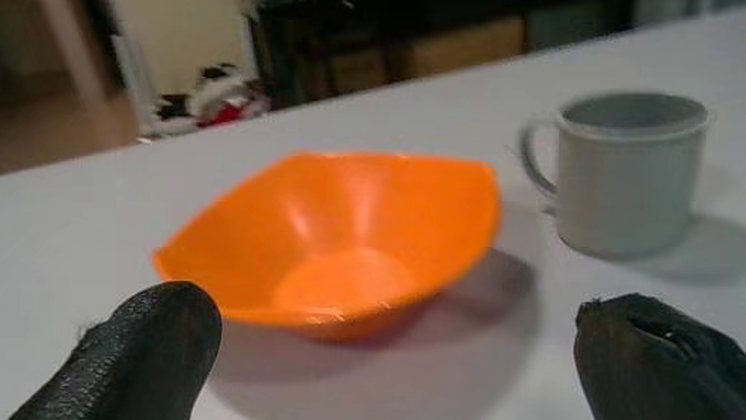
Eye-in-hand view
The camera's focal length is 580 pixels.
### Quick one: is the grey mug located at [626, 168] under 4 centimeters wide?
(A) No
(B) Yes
A

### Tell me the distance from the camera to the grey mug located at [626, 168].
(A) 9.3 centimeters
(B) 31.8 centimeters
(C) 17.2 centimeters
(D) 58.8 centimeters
B

